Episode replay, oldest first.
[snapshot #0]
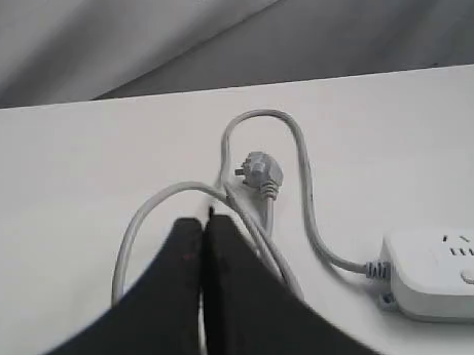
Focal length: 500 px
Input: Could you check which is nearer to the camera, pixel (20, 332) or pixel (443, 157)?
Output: Pixel (20, 332)
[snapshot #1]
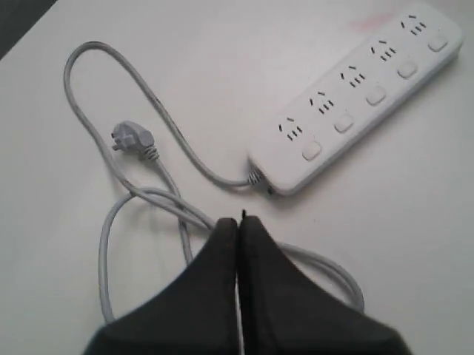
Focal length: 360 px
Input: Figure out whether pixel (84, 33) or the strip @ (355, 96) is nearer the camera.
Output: The strip @ (355, 96)
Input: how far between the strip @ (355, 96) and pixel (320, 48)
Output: 9.4 centimetres
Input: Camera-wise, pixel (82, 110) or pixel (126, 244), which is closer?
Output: Pixel (126, 244)
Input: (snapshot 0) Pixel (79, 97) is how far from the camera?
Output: 99.1 centimetres
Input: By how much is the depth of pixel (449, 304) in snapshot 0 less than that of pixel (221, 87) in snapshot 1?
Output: 9.2 centimetres
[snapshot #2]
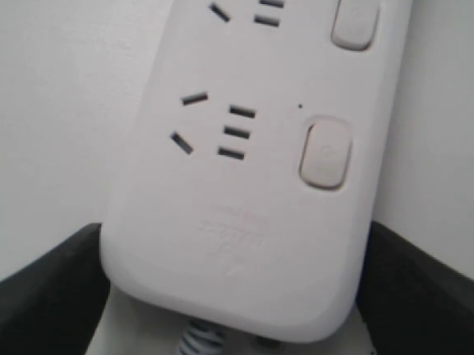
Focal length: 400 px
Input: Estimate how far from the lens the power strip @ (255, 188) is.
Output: 10.8 centimetres
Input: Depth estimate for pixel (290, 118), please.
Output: 11.2 centimetres
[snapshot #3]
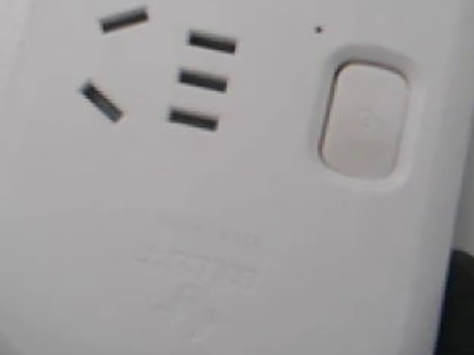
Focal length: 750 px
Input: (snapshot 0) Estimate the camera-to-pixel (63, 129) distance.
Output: 61.4 centimetres
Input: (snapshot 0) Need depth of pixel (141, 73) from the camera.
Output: 99.8 centimetres
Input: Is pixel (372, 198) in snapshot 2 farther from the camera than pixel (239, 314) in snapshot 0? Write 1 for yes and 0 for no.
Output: 1
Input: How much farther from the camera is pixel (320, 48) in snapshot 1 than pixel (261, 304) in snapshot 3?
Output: 32.4 centimetres
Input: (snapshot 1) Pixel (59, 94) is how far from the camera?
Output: 48.3 centimetres
